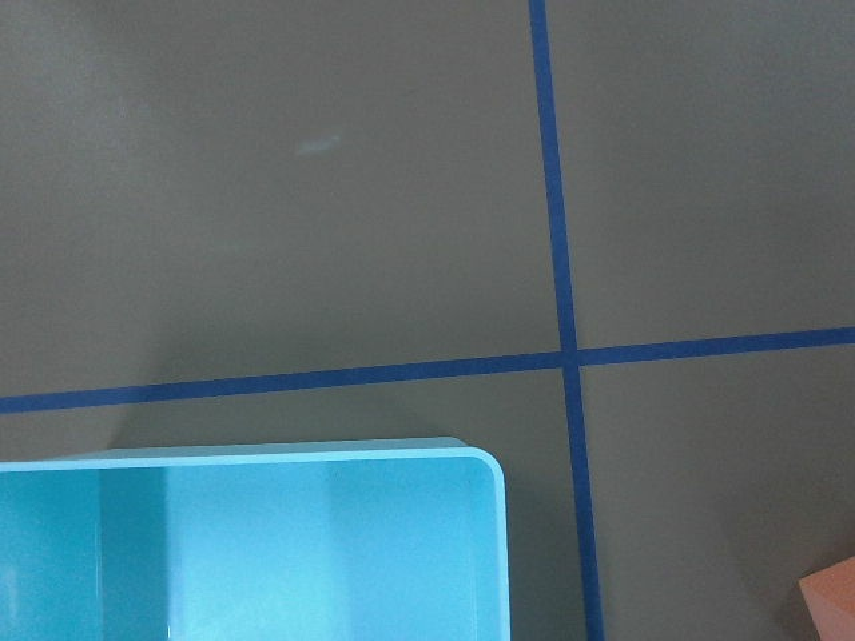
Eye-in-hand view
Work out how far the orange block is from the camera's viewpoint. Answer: 35 centimetres
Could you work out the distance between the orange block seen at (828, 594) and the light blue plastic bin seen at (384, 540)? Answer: 26 centimetres
